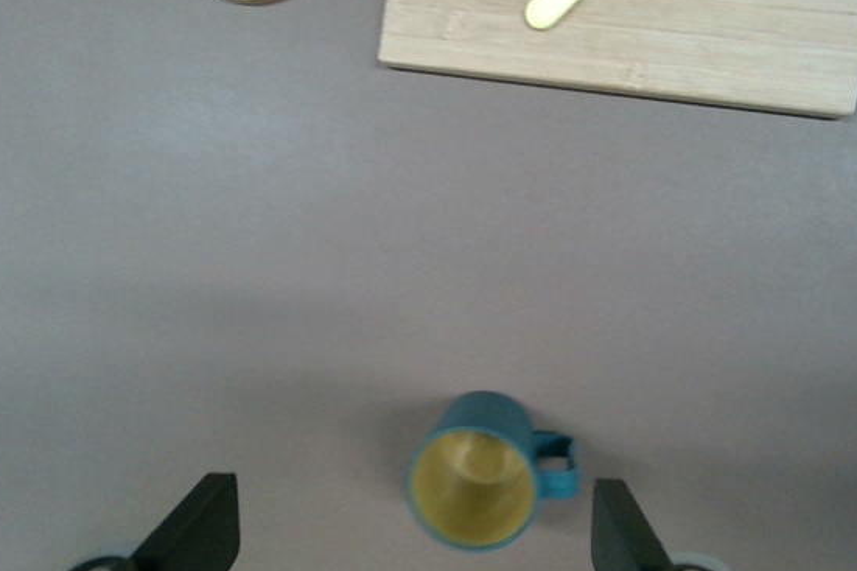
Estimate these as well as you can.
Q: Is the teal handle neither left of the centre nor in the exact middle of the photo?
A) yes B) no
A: A
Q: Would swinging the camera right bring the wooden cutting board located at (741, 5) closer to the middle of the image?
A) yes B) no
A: A
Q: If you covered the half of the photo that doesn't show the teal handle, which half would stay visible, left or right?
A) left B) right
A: B
